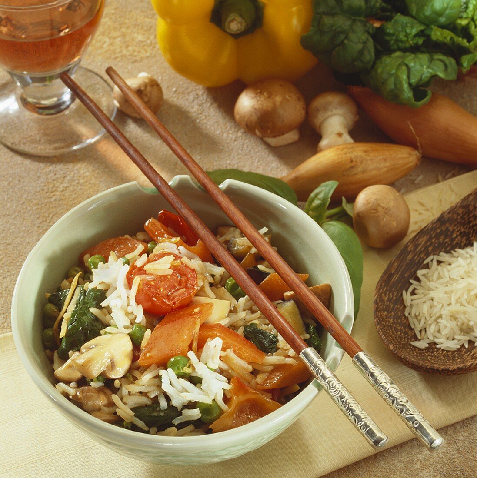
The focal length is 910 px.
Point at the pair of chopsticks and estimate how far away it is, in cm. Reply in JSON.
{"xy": [256, 290], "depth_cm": 35.3}
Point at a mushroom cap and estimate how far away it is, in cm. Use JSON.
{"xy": [270, 108], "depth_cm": 50.6}
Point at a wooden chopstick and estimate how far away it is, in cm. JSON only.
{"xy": [292, 281], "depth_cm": 35.7}
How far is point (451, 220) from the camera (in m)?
0.45
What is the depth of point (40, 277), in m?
0.37
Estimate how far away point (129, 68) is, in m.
0.57
